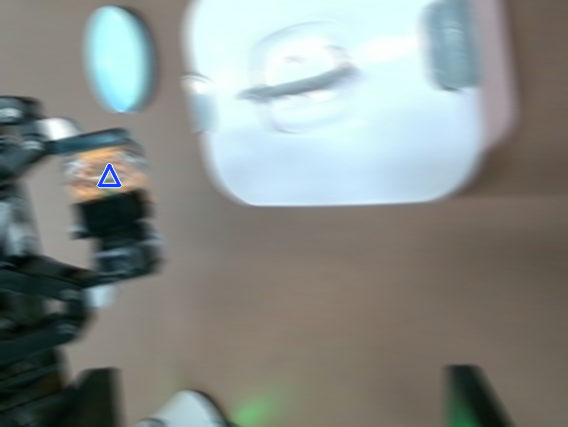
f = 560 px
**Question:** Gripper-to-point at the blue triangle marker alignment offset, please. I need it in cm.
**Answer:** left by 9.9 centimeters, up by 4.3 centimeters

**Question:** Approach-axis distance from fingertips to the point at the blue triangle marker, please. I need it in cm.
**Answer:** approx. 13.6 centimeters

